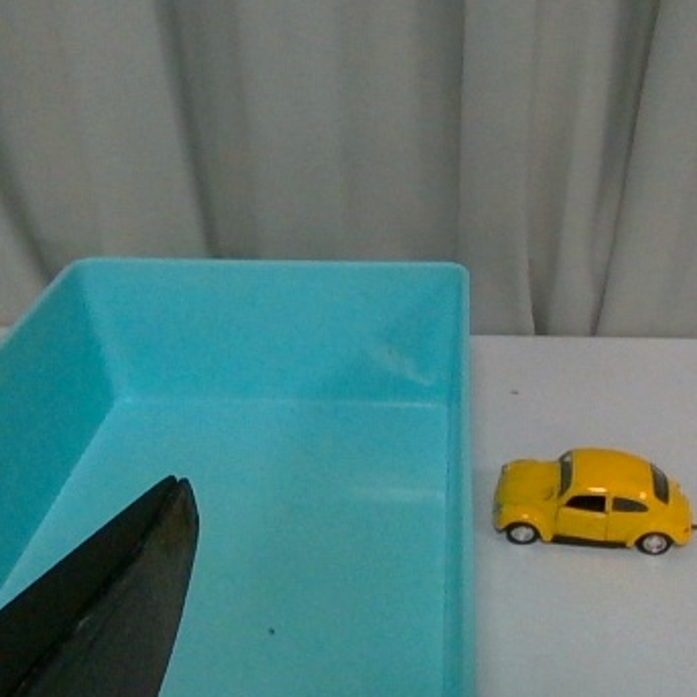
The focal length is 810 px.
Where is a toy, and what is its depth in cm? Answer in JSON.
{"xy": [588, 494], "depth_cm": 39.6}
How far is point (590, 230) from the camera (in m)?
0.535
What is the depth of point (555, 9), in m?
0.452
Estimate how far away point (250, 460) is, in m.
0.470
